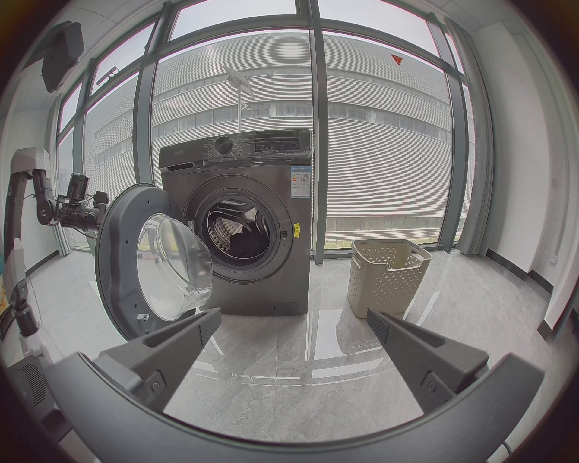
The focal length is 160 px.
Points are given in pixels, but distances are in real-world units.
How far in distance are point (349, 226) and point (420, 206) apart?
0.750 metres

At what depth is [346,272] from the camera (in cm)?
109.4

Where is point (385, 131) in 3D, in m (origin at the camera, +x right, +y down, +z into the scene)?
(0.726, -0.758, 0.947)

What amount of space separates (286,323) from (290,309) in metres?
0.076

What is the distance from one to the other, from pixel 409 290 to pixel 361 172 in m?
0.856

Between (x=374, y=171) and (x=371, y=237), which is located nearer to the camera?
(x=374, y=171)

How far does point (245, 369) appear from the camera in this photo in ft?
1.567

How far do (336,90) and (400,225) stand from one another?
1.229 metres

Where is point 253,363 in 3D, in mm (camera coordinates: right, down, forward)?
(-147, 530, 504)

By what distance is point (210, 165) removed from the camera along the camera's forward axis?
47.8 cm

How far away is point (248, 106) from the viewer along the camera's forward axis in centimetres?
92.9

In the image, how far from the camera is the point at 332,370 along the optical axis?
466 mm

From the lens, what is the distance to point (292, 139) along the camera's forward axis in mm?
464

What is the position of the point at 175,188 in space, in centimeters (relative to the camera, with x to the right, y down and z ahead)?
(-43.6, -16.2, 50.5)

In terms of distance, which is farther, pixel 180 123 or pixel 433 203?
pixel 433 203

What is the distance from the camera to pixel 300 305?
70.7 cm

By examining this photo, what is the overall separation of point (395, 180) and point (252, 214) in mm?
1173

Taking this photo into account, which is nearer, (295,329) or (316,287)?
(295,329)

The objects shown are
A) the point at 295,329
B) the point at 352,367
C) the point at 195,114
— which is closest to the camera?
the point at 352,367

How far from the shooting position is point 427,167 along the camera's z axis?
1.049m

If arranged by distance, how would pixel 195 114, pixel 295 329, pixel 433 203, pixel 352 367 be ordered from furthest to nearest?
pixel 433 203
pixel 195 114
pixel 295 329
pixel 352 367

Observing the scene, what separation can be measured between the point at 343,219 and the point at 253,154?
942 millimetres

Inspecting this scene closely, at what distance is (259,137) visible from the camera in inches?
18.24
